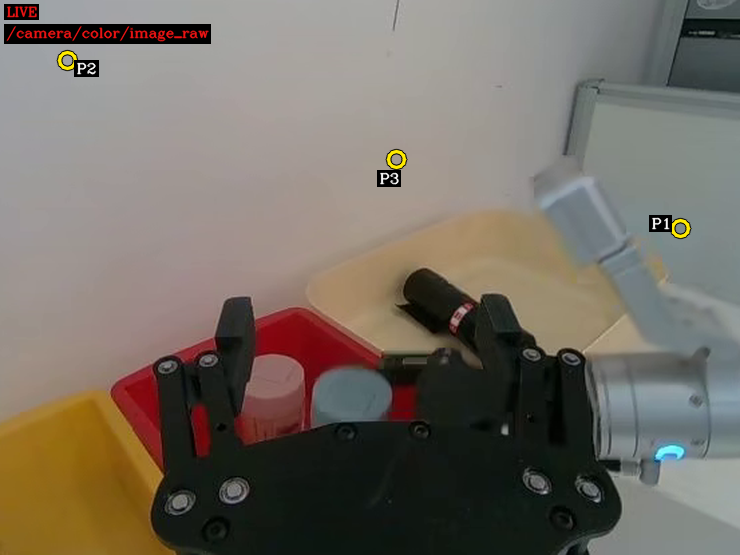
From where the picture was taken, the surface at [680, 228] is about 80.9 cm away.
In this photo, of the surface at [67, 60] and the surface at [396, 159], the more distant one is the surface at [396, 159].
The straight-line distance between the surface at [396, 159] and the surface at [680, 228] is 48.3 cm.
